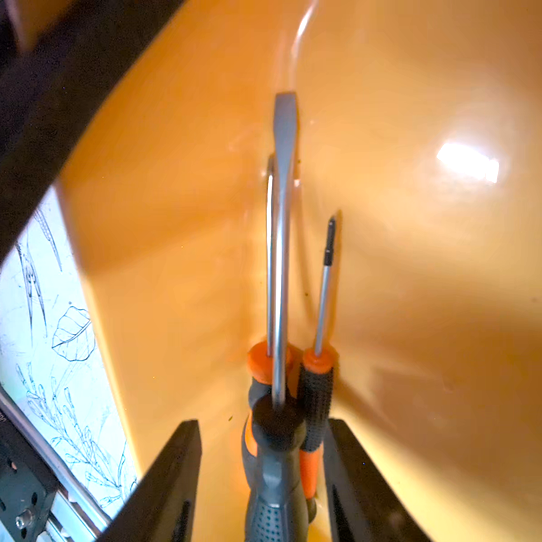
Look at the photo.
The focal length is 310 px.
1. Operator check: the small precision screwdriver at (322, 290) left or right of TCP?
Right
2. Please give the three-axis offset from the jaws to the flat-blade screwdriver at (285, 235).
Right: 0.008 m, up: 0.049 m and forward: 0.037 m
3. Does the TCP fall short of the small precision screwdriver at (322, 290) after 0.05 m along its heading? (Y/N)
N
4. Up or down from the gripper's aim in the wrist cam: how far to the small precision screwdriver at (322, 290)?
Up: 0.030 m
